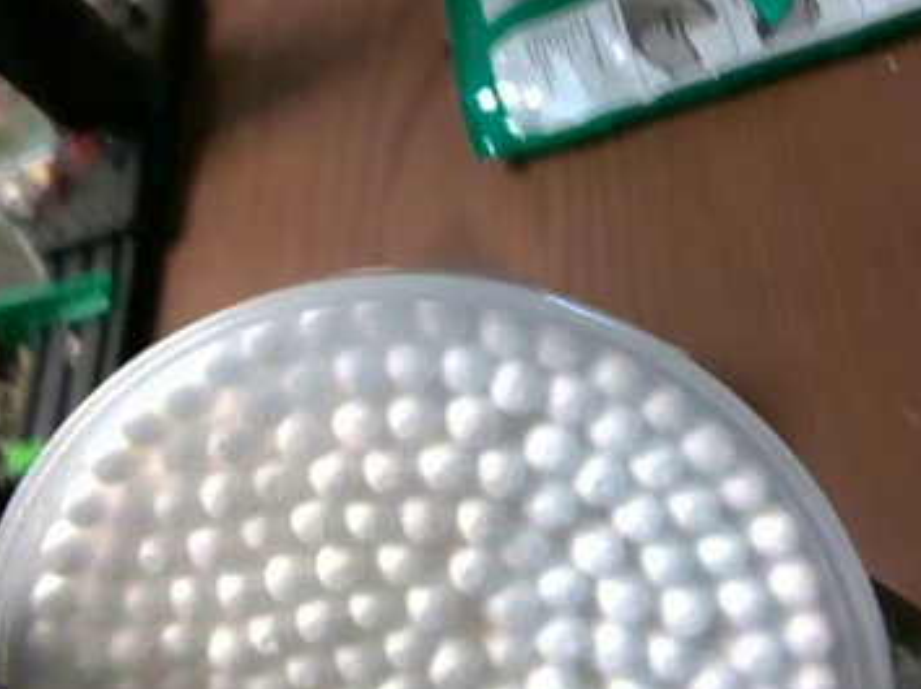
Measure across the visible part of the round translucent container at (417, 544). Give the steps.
Physical span ≈ 7.2 cm
Edges: (1, 530), (841, 530)
Span in pixels = 841 − 1 = 840 px
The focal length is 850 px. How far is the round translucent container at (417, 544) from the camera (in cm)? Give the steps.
Distance from the camera = focal length × physical span / span in pixels = 850 × 7.2 / 840 = 7.3 cm
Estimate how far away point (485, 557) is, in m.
0.072
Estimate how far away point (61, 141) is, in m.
0.479
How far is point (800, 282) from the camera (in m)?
0.304
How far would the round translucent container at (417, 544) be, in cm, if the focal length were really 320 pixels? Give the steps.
Distance from the camera = focal length × physical span / span in pixels = 320 × 7.2 / 840 = 2.7 cm
